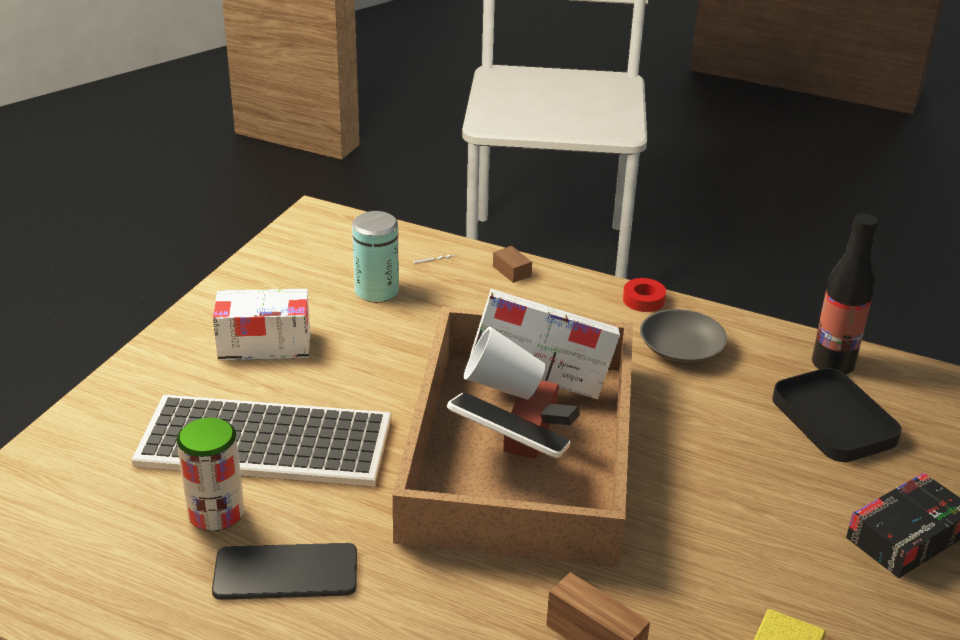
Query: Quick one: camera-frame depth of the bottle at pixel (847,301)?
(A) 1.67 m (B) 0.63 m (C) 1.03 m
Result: (A) 1.67 m
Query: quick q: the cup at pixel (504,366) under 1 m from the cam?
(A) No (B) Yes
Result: (A) No
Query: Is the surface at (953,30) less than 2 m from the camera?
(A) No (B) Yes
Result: (A) No
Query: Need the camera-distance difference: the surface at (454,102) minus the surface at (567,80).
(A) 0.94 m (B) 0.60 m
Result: (A) 0.94 m
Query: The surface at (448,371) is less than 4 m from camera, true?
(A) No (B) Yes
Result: (B) Yes
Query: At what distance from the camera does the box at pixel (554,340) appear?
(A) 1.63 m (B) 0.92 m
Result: (A) 1.63 m
